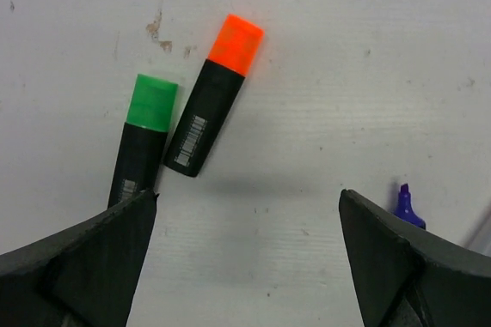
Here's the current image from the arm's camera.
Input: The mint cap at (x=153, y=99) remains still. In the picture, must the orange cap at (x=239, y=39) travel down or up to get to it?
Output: down
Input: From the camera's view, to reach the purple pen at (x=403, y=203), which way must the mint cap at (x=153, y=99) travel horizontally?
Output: right
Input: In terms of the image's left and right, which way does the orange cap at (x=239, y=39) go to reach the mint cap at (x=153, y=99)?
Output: left
